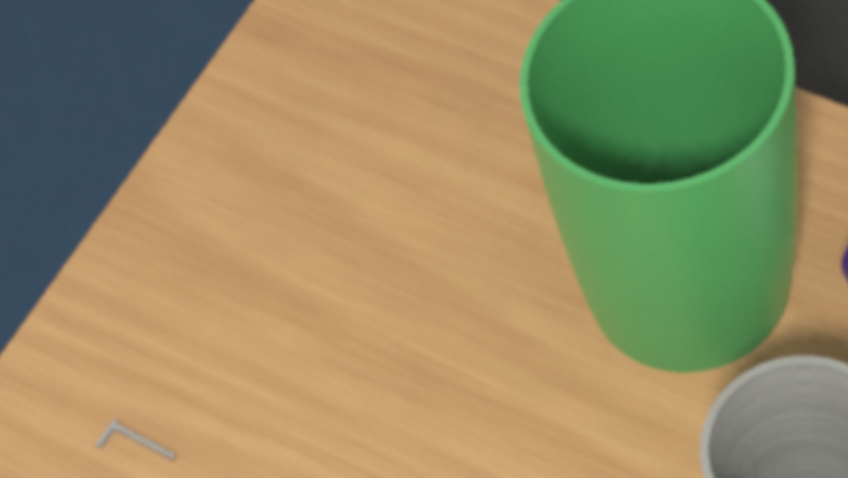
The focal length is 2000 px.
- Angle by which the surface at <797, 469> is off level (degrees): 83
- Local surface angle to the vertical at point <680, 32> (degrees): 0
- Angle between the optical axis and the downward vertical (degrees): 33
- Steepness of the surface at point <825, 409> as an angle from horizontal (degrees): 83
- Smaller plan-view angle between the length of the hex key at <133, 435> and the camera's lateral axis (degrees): 33
